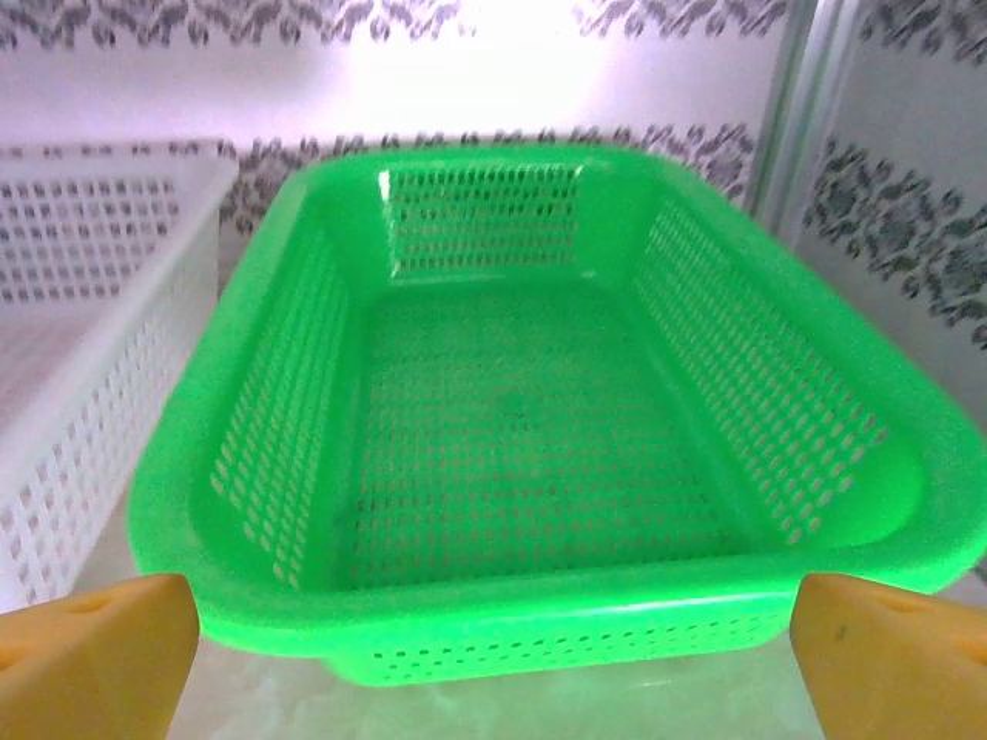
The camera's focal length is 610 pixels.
1. Robot self-check: advance 0.1m in gripper direction; still short of the bright green basket at x=512, y=412?
(a) No (b) Yes
b
2. fingertips to the white basket at x=108, y=239, forward component along the gripper's axis only?
(a) 0.90m (b) 0.56m (c) 0.35m
c
3. Sideways move to line up with the white basket at x=108, y=239, please.
(a) right 0.26m (b) left 0.26m
b
4. Must the end effector translate rightward to align with the bright green basket at x=512, y=412?
(a) Yes (b) No
a
